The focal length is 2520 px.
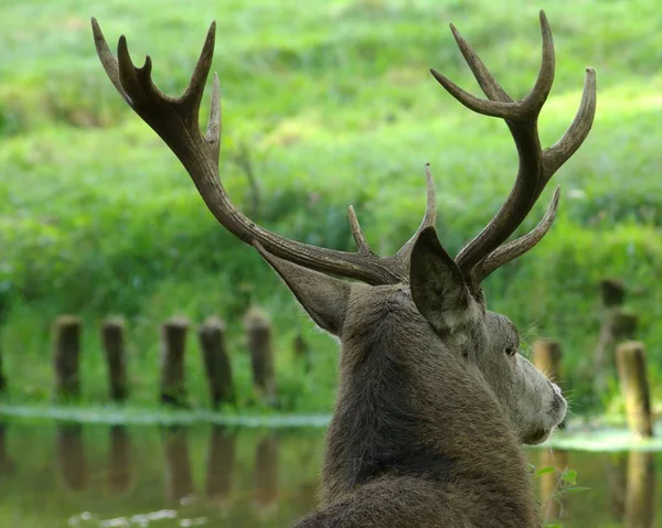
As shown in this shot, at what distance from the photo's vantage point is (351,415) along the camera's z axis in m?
6.87

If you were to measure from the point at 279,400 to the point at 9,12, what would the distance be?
75.1 feet

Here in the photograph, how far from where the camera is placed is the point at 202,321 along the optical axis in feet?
72.0

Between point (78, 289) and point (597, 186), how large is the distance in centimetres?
499

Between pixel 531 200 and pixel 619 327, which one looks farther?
pixel 619 327

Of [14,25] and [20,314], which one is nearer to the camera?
[20,314]

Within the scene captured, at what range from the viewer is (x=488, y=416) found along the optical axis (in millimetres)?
7004

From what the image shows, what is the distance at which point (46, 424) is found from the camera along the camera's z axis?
1922cm

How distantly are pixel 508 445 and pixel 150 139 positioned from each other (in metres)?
23.8

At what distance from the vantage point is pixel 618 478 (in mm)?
14828

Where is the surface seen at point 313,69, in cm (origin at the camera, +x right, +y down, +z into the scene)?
(-22, -251, 3259)

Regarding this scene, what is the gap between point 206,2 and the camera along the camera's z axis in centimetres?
3969

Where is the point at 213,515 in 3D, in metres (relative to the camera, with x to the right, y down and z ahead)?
(-0.67, 1.43, 14.37)

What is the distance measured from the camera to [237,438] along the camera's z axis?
58.7ft

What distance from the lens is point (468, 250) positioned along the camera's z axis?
295 inches

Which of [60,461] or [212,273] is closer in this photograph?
[60,461]

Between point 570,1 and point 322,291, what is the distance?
2760cm

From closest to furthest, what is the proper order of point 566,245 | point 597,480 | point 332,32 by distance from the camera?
1. point 597,480
2. point 566,245
3. point 332,32

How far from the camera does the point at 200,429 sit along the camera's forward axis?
725 inches

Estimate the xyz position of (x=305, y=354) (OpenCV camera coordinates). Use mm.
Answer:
(-210, 731, 20391)

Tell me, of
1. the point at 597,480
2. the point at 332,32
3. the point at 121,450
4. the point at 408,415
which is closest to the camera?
the point at 408,415

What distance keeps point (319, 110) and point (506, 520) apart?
2407 cm

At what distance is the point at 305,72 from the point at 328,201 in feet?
28.8
